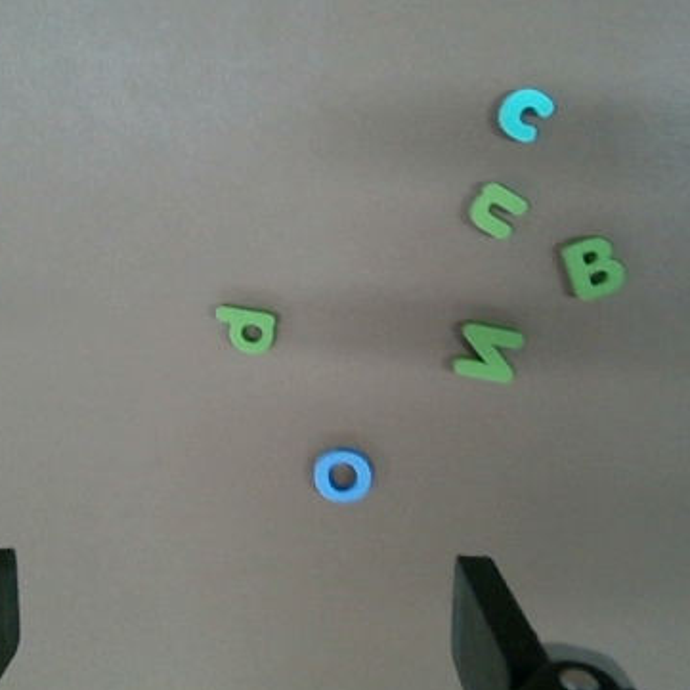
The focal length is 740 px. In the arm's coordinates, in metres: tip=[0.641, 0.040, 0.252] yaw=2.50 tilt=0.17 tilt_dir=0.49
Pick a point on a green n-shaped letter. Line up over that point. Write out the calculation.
Green n-shaped letter: pixel (482, 337)
Spot straight below the gripper: (297, 315)
Offset right in the picture ~ 0.099 m
Offset up in the picture ~ -0.011 m
Picture right, in the arm's axes = (cos(yaw), sin(yaw)) = (cos(2.50), sin(2.50)) = (-0.801, 0.598)
Picture up, in the arm's axes = (-sin(yaw), cos(yaw)) = (-0.598, -0.801)
Move = offset right * picture right + offset up * picture up = 0.099 * (-0.801, 0.598) + (-0.011) * (-0.598, -0.801) = (-0.073, 0.068) m
Target = tip + move = (0.641, 0.040) + (-0.073, 0.068) = (0.568, 0.108) m
Length of the move = sqrt((-0.073)**2 + 0.068**2) = 0.100 m
Lined up already (within 0.02 m)? 0.100 >= 0.02, so no
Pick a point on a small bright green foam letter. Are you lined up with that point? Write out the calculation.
Small bright green foam letter: pixel (495, 197)
Spot straight below the gripper: (297, 315)
Offset right in the picture ~ 0.102 m
Offset up in the picture ~ 0.064 m
Picture right, in the arm's axes = (cos(yaw), sin(yaw)) = (cos(2.50), sin(2.50)) = (-0.801, 0.598)
Picture up, in the arm's axes = (-sin(yaw), cos(yaw)) = (-0.598, -0.801)
Move = offset right * picture right + offset up * picture up = 0.102 * (-0.801, 0.598) + 0.064 * (-0.598, -0.801) = (-0.120, 0.010) m
Target = tip + move = (0.641, 0.040) + (-0.120, 0.010) = (0.521, 0.050) m
Length of the move = sqrt((-0.120)**2 + 0.010**2) = 0.120 m
Lined up (within 0.02 m)? 0.120 >= 0.02, so no
